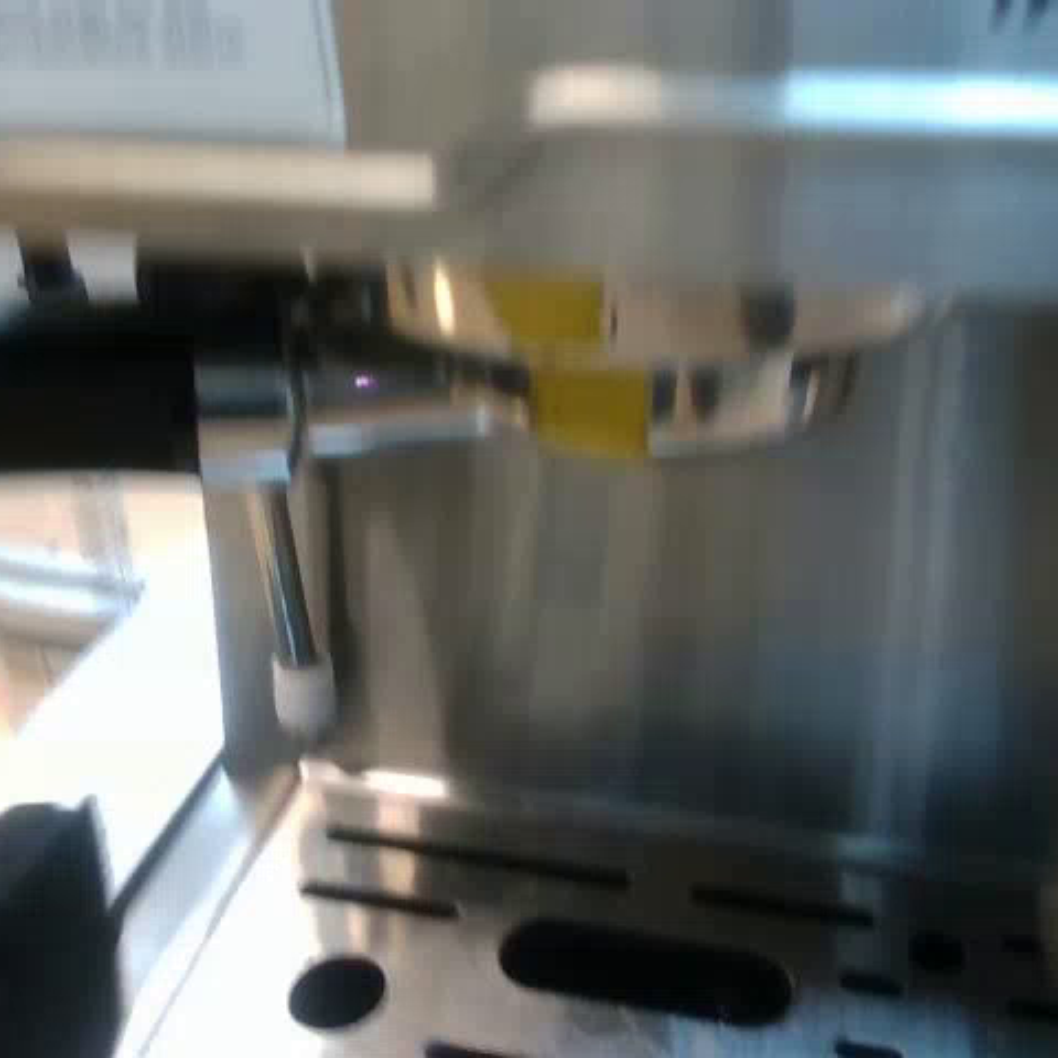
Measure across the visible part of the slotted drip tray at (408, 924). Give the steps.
Real size: about 16.2 cm
Opposite edges: (221, 916), (1034, 916)
Size in pixels = 1034 - 221 = 813 px
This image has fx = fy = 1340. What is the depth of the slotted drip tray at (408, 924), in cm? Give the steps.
Distance from the camera = focal length * real size / size in pixels = 1340 * 16.2 / 813 = 26.7 cm
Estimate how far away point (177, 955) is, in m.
0.267
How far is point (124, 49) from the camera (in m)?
0.112
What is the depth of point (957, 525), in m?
0.245
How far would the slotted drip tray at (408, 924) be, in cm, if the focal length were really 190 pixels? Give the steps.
Distance from the camera = focal length * real size / size in pixels = 190 * 16.2 / 813 = 3.8 cm
